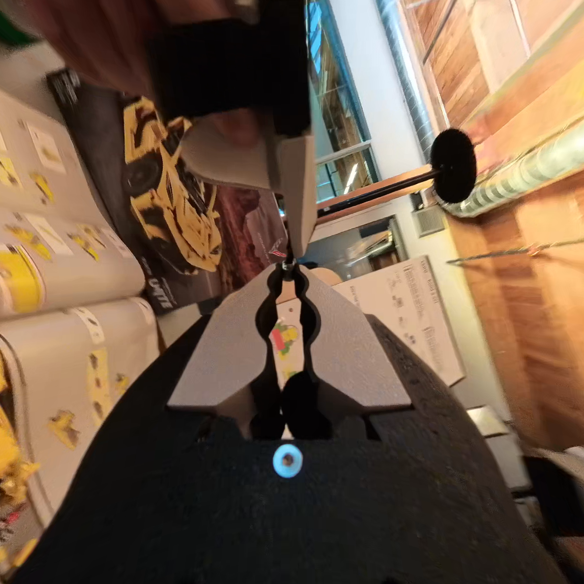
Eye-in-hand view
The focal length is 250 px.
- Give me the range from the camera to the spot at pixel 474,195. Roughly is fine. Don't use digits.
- Two hundred thirty-three centimetres
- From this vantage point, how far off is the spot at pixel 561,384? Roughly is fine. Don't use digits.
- Three hundred one centimetres
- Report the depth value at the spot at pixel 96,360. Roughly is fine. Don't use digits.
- Twenty-eight centimetres
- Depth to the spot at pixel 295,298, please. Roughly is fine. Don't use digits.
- Forty-three centimetres
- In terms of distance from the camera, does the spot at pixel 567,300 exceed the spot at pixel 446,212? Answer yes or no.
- No
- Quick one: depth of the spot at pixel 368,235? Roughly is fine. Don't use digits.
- Three hundred eighty centimetres
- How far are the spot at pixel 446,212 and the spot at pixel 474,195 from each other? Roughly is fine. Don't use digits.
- One hundred thirty centimetres
